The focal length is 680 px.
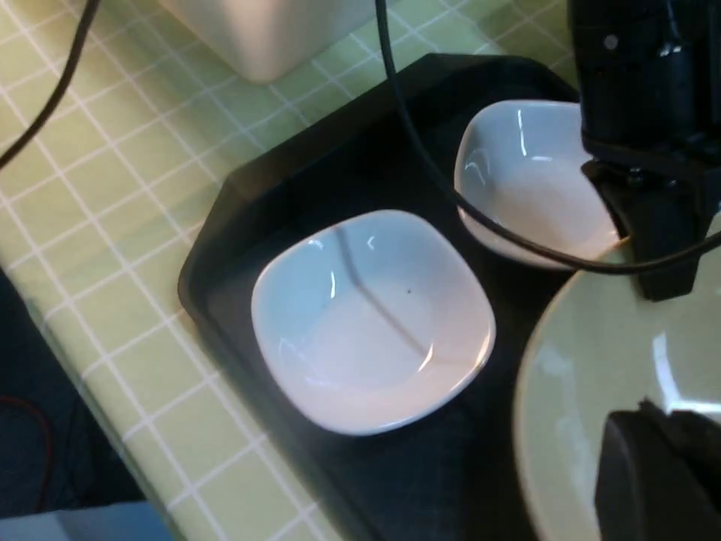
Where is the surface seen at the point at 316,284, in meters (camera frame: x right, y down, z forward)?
(-0.025, 0.008, 0.382)

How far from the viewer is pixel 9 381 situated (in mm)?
1043

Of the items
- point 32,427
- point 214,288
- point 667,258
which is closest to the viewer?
point 667,258

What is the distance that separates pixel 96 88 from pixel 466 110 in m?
0.254

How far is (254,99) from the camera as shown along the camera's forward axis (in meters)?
0.468

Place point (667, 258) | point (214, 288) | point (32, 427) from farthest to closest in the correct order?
point (32, 427)
point (214, 288)
point (667, 258)

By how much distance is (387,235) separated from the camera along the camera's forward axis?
381 millimetres

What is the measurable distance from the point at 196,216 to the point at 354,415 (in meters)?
0.172

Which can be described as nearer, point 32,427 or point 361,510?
point 361,510

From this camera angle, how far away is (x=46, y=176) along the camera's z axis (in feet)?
1.469

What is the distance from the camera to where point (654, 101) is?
27.0cm

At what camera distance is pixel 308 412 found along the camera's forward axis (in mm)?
326

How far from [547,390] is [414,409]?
6.6 centimetres

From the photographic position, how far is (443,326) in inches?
14.02

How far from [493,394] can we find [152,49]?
34.0 centimetres

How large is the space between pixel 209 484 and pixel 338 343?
0.097m

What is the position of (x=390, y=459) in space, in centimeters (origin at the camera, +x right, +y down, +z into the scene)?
(1.5, 9.7, 34.7)

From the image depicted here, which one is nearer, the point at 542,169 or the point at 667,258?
the point at 667,258

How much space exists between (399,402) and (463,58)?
23.6 cm

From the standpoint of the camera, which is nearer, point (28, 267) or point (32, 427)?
point (28, 267)

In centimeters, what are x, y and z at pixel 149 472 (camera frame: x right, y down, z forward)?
(-10.8, 10.4, 35.4)

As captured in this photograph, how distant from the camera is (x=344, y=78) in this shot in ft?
1.549

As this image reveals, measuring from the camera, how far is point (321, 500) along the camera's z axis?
13.46 inches
